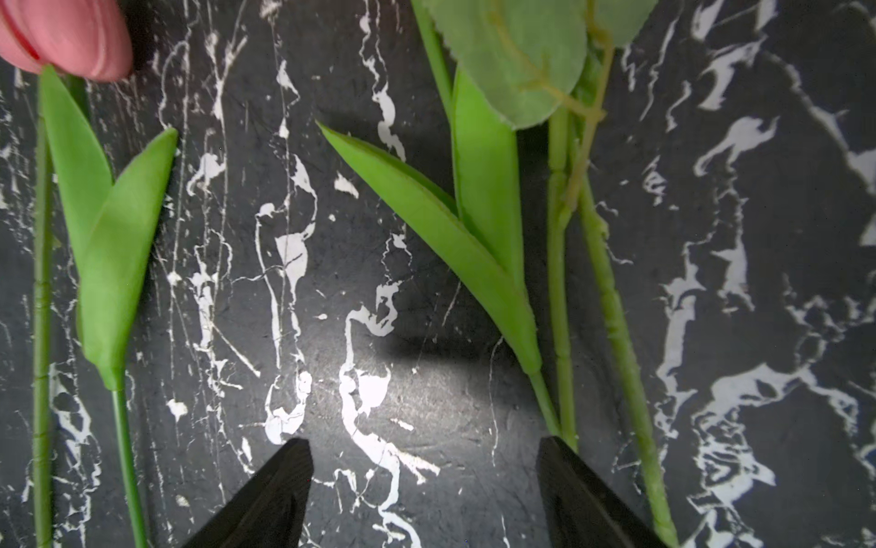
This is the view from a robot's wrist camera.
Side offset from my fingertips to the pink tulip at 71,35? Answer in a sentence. Measured left/right from the fingertips, the pink tulip at 71,35 sits 12.2 cm to the left.
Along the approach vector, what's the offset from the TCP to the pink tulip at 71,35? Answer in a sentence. For the fingertips to be even with the pink tulip at 71,35, the arm must advance 6.1 cm.
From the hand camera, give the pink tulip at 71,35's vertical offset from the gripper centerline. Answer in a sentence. Viewed through the wrist-mounted camera, the pink tulip at 71,35 is displaced vertically from the gripper's boresight by 11.0 cm up.
